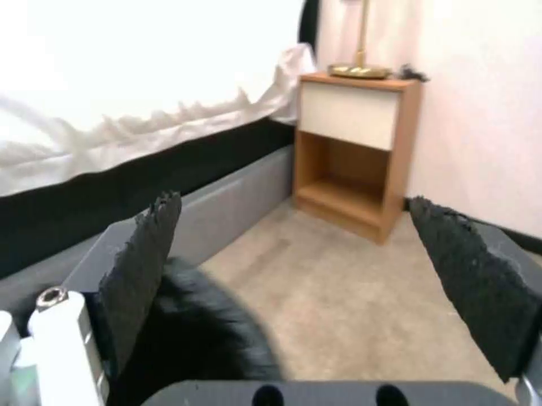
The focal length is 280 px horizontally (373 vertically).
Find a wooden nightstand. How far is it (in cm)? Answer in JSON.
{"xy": [355, 152], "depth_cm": 130.4}
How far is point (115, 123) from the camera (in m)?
0.593
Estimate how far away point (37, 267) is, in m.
0.575
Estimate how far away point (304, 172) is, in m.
1.232
